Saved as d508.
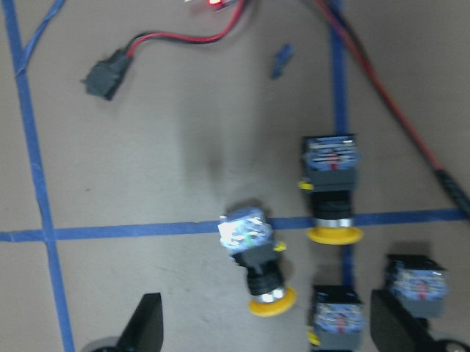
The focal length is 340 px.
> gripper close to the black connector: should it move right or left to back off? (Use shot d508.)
right
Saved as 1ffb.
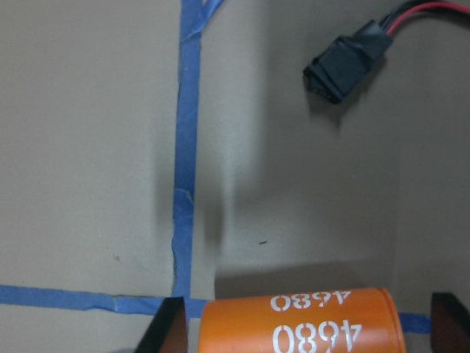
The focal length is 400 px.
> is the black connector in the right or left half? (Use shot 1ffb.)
right
